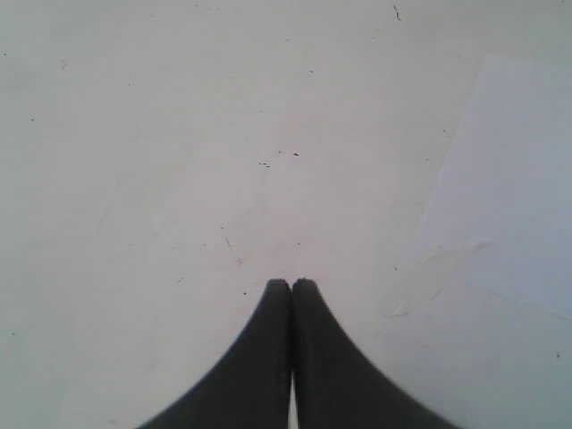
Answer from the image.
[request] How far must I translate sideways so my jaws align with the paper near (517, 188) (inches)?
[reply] 6 to the right
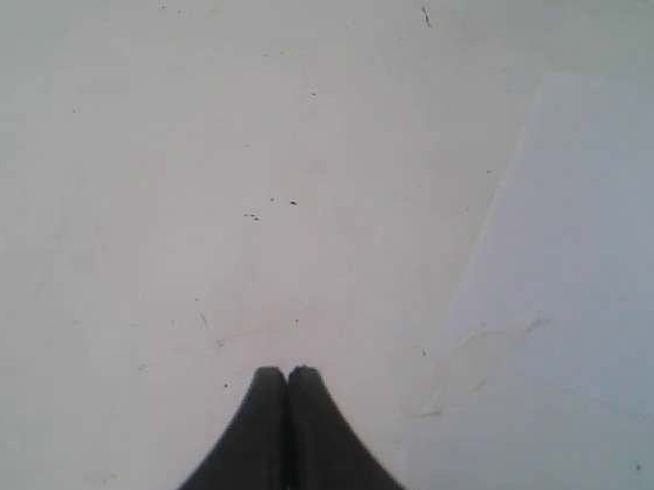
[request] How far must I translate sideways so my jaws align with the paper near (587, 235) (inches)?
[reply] 6 to the right
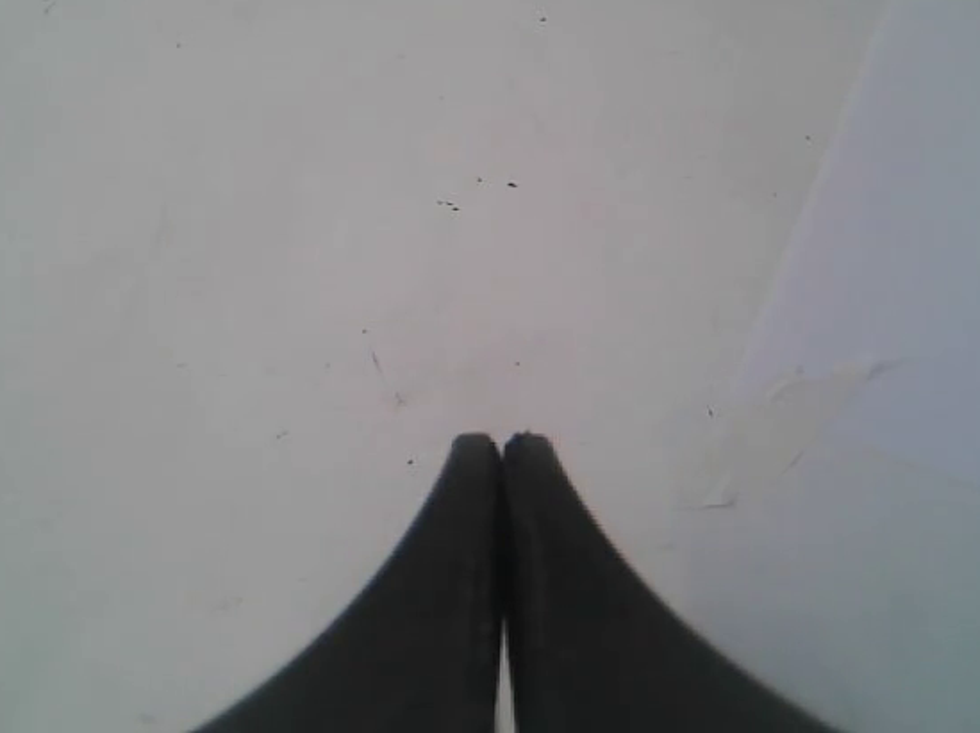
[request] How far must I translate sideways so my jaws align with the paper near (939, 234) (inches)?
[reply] 6 to the right
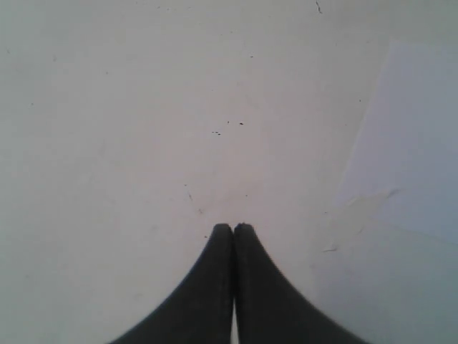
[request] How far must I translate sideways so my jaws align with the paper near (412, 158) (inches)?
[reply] 5 to the right
